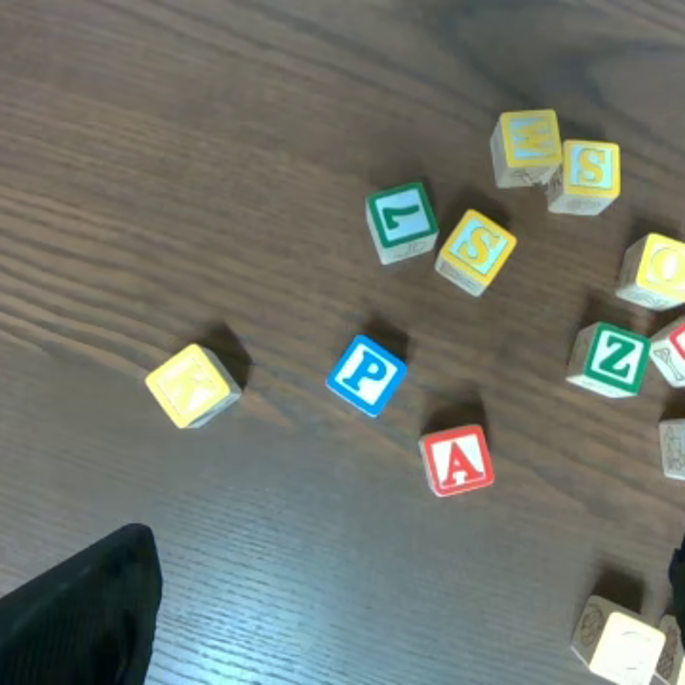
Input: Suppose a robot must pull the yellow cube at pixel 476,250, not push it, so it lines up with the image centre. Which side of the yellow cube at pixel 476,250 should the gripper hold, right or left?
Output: left
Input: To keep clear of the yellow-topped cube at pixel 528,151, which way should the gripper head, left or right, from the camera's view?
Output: left
